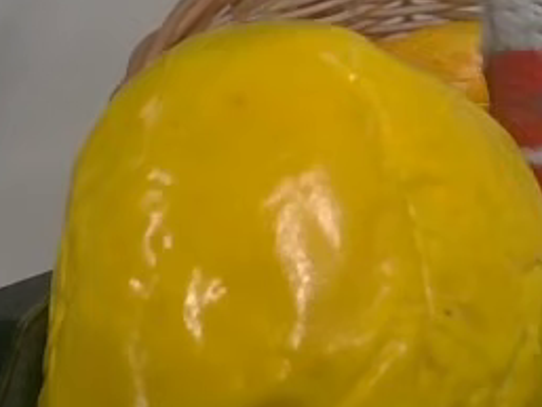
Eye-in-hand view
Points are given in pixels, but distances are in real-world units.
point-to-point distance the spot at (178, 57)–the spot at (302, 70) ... 1 centimetre
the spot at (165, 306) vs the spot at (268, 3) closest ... The spot at (165, 306)
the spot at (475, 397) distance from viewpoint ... 7 centimetres
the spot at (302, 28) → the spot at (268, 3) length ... 24 centimetres
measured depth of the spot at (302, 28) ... 8 centimetres
